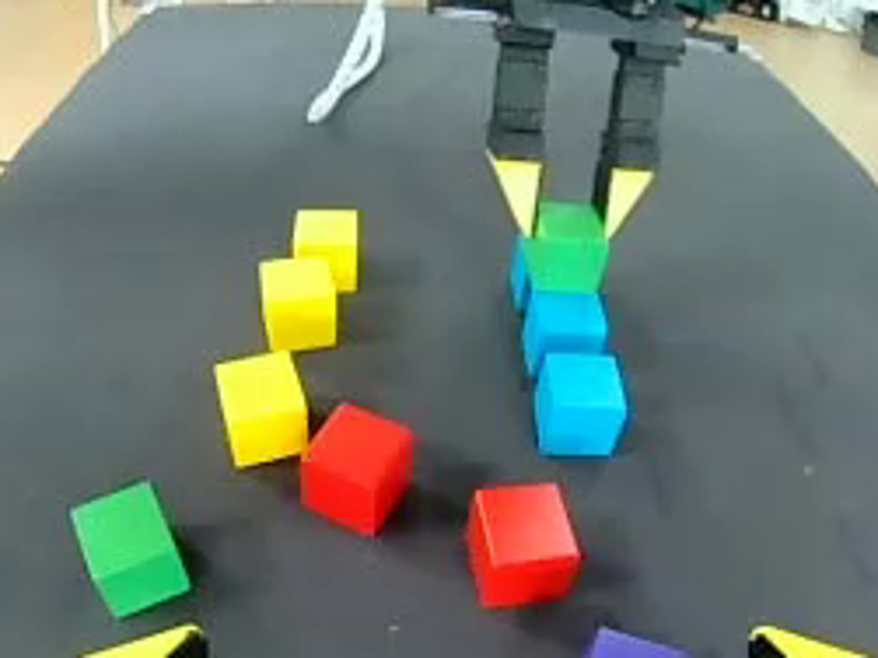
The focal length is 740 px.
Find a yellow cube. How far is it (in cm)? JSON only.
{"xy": [260, 390], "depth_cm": 26.5}
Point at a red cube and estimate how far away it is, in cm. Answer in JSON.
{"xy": [526, 554], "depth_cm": 23.2}
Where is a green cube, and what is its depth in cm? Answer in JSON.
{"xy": [127, 547], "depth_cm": 20.7}
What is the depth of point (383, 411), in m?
0.307
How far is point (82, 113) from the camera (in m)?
0.472
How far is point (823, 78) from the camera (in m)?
3.343
